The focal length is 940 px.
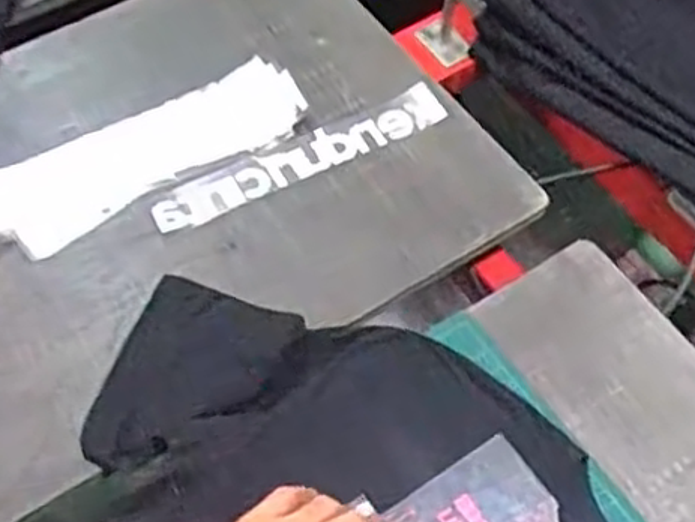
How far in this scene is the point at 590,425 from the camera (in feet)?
2.55

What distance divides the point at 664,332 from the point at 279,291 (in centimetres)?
32.3

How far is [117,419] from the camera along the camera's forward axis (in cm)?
74.4

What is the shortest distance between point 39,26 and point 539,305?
0.64 meters

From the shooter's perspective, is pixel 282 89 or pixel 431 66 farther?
pixel 431 66

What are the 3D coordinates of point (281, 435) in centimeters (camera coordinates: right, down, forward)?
(-5.1, 13.5, 73.7)

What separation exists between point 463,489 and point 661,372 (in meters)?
0.20

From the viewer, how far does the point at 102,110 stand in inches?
37.49

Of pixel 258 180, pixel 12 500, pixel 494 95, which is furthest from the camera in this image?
pixel 494 95

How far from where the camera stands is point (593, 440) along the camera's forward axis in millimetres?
774

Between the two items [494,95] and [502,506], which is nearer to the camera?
[502,506]

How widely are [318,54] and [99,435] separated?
1.485 feet

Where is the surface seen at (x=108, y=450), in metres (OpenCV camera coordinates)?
(-0.185, 0.147, 0.731)

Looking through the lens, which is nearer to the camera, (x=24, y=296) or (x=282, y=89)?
(x=24, y=296)

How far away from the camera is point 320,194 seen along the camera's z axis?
862 millimetres

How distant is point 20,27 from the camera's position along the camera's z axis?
105.3 cm

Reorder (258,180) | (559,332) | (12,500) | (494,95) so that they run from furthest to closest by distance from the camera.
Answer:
1. (494,95)
2. (258,180)
3. (559,332)
4. (12,500)

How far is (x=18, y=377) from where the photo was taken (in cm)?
77.6

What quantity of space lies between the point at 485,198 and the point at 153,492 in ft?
1.29

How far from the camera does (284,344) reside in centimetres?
78.5

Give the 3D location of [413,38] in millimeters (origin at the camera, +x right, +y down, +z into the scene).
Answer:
(70, -236, 997)

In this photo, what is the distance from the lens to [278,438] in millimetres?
735

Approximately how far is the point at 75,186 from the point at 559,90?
49.0 centimetres
